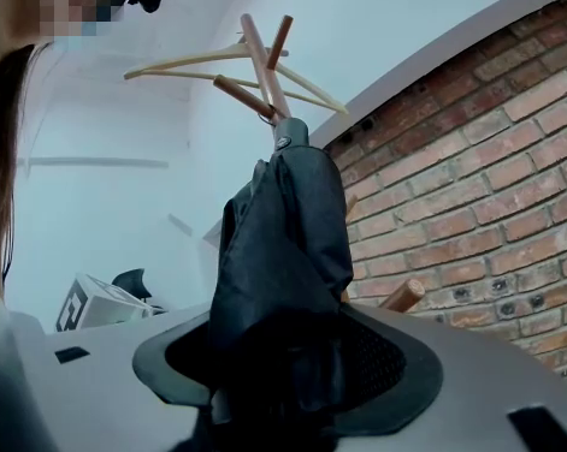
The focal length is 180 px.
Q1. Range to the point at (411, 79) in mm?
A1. 292 mm

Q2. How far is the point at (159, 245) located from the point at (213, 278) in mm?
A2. 449 mm

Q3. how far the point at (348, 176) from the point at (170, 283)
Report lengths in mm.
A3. 1259 mm

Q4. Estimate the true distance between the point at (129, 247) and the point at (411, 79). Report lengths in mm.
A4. 1642 mm

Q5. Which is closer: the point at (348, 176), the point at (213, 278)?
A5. the point at (348, 176)

